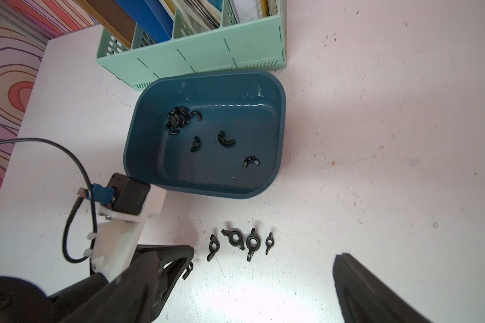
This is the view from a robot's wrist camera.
Q1. What vertical correction in the tool frame aligns the tool tip with the storage box near (223, 89)?
A1. up 54 millimeters

Q2. is the gripper right of the storage box near (223, 89)
A2. yes

Q3. In the approach direction, what's the distance between the fingertips and the storage box near (223, 89)?
A3. 251 millimeters

